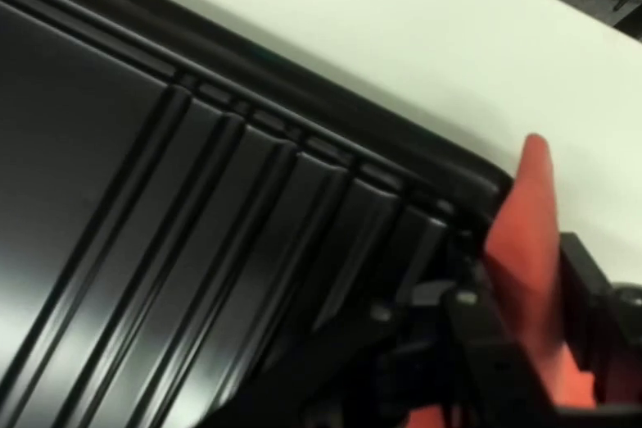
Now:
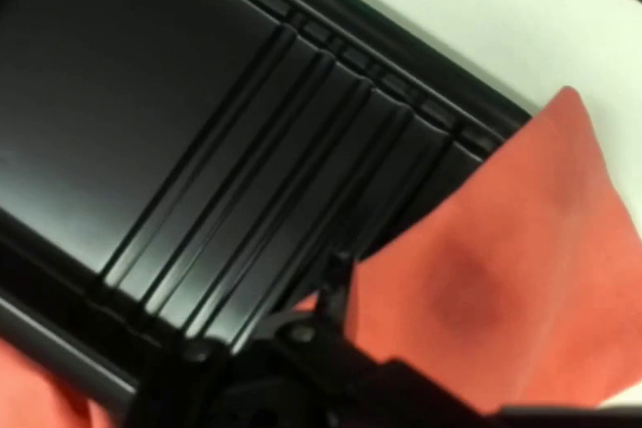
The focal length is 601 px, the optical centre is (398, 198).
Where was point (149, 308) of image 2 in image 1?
out of view
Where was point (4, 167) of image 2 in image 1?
out of view
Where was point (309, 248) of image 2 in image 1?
[242, 363]
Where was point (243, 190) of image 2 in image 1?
[147, 303]
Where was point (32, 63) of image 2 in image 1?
out of view
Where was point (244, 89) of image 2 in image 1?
[132, 175]
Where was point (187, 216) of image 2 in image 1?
[75, 349]
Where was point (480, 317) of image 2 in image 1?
hidden
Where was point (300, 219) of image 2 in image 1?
[226, 329]
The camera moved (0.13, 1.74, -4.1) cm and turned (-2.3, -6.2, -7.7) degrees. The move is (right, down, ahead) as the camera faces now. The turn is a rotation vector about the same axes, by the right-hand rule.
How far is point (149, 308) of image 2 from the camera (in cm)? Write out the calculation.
Match in image 1: out of view, so can't triangulate
Depth ≈ 21.8 cm
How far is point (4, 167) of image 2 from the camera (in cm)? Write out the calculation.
Match in image 1: out of view, so can't triangulate
Depth ≈ 21.9 cm
